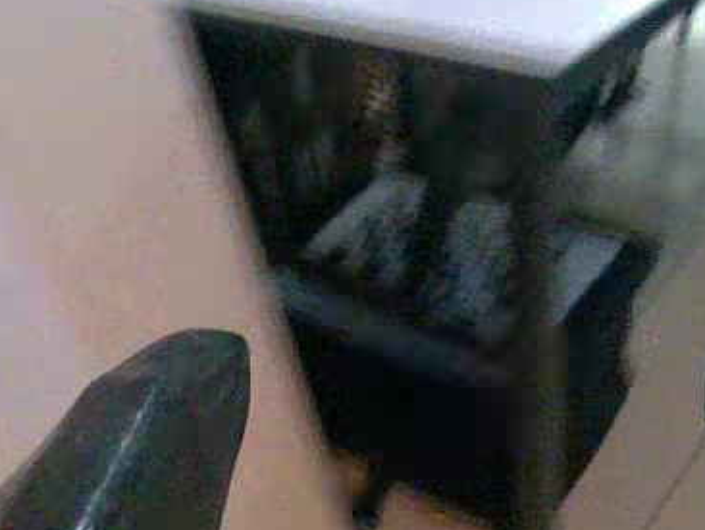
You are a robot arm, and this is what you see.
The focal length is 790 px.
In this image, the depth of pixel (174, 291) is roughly 39.3 centimetres.
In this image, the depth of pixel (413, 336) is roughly 88.7 centimetres.
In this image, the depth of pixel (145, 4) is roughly 32.7 centimetres.
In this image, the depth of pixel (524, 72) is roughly 30.8 centimetres.
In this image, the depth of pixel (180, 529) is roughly 7.8 centimetres.
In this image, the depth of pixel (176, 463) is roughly 7.6 centimetres.
